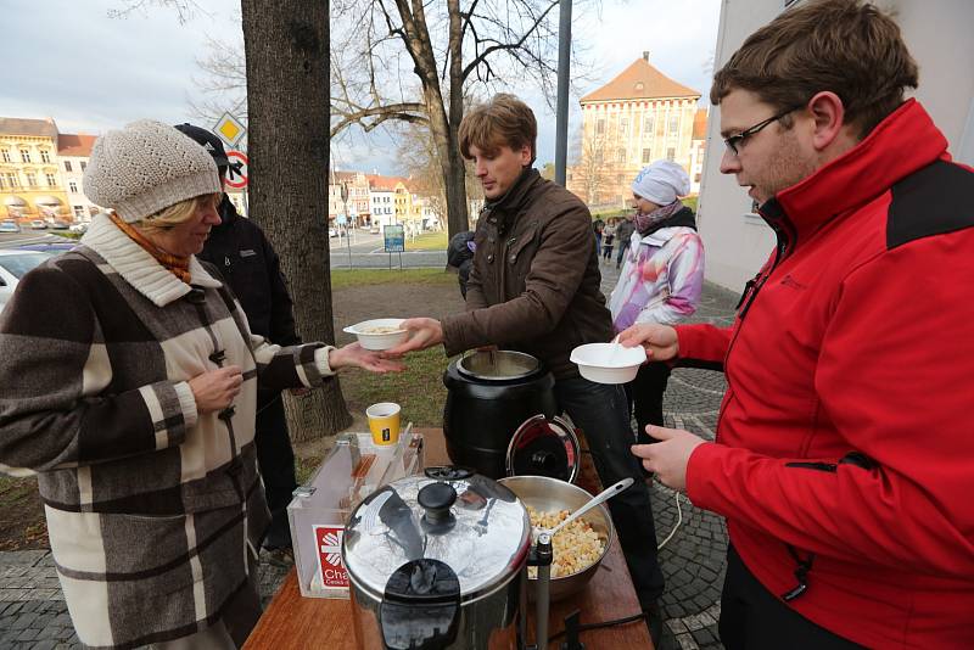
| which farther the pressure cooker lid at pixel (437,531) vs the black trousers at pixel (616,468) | The black trousers |
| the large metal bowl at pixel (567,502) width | 23.8 cm |
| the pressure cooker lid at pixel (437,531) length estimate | 25.6 cm |
